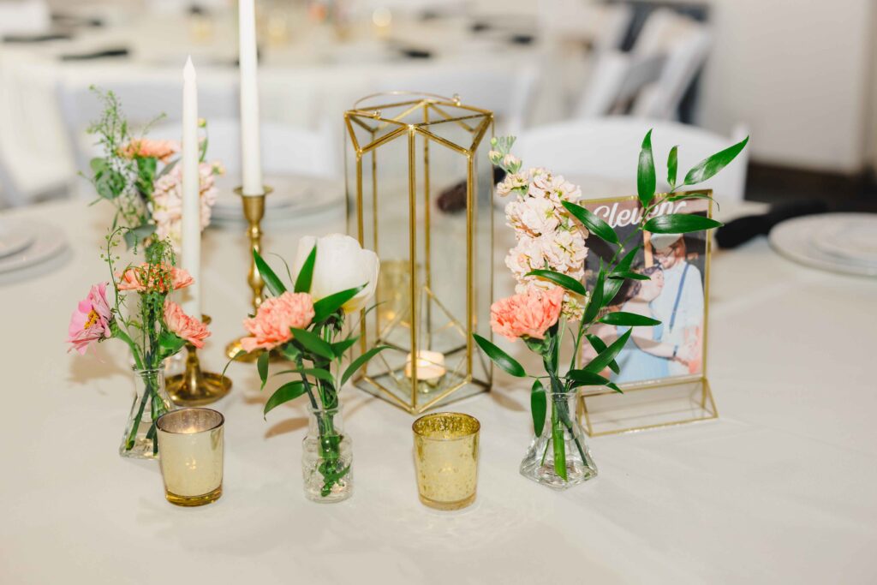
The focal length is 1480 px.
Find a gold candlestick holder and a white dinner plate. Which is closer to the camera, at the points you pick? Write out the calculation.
Gold candlestick holder: pixel (253, 275), depth ≈ 128.2 cm
White dinner plate: pixel (281, 198), depth ≈ 169.6 cm
Compare the depths: 128.2 < 169.6
Answer: gold candlestick holder
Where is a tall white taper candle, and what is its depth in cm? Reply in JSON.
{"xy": [190, 188], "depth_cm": 114.8}
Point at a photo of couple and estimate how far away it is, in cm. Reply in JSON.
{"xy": [656, 296], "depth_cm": 115.3}
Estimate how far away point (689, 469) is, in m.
1.093
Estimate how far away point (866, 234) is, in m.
1.549
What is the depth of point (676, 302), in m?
1.159
